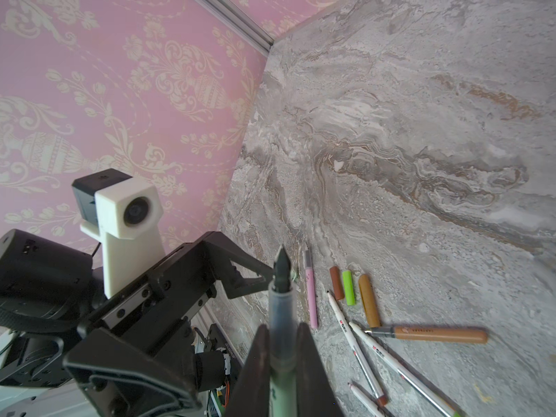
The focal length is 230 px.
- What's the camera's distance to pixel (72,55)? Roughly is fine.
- roughly 0.50 m
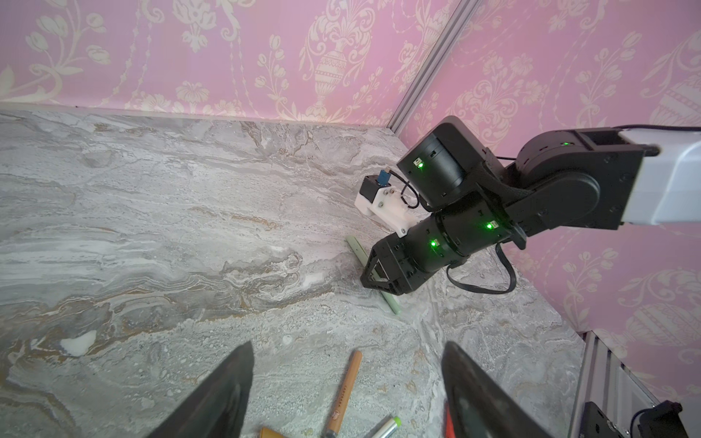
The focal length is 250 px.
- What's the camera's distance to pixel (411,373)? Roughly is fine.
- roughly 0.32 m
